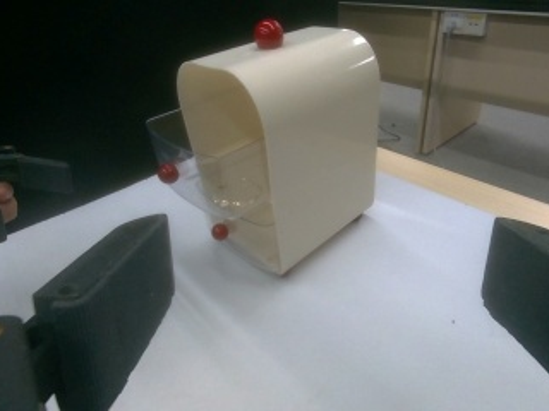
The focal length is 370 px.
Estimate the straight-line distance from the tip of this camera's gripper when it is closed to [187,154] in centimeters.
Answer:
20.0

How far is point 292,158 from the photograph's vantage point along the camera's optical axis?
31.6 centimetres

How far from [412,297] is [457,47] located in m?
1.456

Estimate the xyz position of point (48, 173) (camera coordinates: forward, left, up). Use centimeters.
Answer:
(30.0, 17.7, 2.5)

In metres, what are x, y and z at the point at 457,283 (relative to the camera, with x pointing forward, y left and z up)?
(0.358, -0.181, -0.077)

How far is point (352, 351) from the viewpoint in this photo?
0.311 meters

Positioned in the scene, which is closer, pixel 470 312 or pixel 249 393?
pixel 249 393

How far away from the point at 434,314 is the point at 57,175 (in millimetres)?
342

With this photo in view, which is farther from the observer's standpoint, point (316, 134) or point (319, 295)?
point (319, 295)

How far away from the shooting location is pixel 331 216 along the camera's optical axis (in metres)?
0.392

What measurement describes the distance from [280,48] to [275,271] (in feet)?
0.689

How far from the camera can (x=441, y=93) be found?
1605 mm

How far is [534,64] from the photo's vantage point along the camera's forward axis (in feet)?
4.198

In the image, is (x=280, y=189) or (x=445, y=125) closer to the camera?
(x=280, y=189)

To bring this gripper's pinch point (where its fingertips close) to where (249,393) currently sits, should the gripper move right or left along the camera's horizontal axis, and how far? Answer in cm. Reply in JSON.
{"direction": "left", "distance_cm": 3.4}

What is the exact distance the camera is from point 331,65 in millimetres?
323

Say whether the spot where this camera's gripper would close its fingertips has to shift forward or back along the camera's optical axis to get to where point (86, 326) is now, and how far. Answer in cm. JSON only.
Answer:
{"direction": "back", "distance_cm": 5.2}

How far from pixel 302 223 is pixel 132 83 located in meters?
0.432

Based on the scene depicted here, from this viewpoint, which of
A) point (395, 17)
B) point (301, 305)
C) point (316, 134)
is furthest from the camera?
point (395, 17)

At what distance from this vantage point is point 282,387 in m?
0.292

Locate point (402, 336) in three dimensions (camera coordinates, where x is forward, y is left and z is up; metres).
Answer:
(0.317, -0.111, -0.114)

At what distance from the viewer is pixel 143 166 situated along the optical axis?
2.285 ft

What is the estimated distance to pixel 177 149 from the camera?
29.7 centimetres

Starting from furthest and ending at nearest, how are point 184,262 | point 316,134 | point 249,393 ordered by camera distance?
point 184,262 > point 316,134 > point 249,393

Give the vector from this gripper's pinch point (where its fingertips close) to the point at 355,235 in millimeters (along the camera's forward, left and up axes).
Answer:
(319, -81, -26)

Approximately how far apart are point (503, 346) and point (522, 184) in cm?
158.8

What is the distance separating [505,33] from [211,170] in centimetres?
148.3
